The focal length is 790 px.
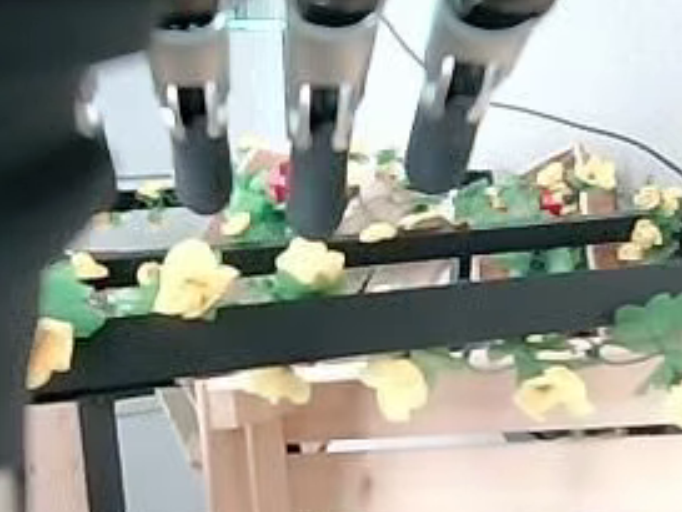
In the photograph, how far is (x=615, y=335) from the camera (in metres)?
0.42

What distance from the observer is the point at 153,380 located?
1.014 ft

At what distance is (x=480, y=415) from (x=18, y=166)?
610 millimetres

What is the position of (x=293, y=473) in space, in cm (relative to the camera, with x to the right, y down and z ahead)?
(-4.0, 19.1, 68.1)

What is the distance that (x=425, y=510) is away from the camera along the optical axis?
0.64 m

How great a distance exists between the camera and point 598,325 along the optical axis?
1.343 ft

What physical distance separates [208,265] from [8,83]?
0.26 m

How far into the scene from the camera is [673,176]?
116.6cm

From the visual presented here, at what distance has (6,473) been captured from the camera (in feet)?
0.22

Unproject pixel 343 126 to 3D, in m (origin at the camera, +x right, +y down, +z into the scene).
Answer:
(0.000, -0.027, 0.178)

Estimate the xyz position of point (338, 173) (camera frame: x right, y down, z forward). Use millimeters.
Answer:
(-1, -18, 189)

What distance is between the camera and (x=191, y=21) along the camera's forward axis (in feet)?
0.49

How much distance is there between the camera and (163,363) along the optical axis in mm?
311

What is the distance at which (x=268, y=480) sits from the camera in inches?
25.50
